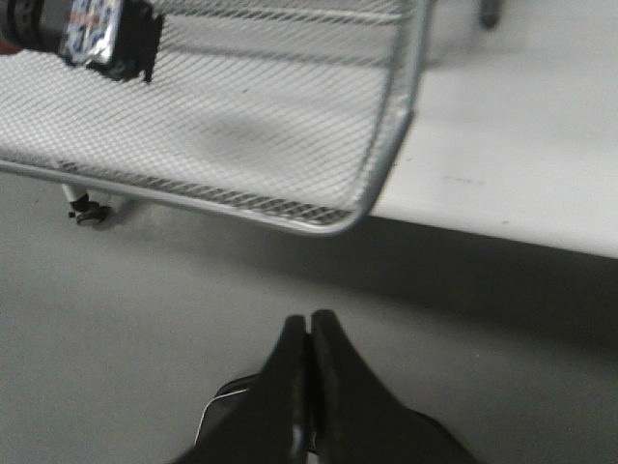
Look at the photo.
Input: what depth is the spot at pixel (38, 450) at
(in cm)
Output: The spot at pixel (38, 450) sits about 115.2 cm away.
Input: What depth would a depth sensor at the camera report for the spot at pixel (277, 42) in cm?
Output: It's 31.5 cm away.
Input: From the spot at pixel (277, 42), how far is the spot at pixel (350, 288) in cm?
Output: That's roughly 75.4 cm.
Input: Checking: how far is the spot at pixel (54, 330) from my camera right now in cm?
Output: Somewhere near 120.2 cm.
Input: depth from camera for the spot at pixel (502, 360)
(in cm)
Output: 90.5 cm.
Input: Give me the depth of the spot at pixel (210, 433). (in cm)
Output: I'd estimate 6.8 cm.
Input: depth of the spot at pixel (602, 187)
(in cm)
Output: I'd estimate 24.2 cm.
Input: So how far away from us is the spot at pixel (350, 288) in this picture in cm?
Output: Its depth is about 101.3 cm.
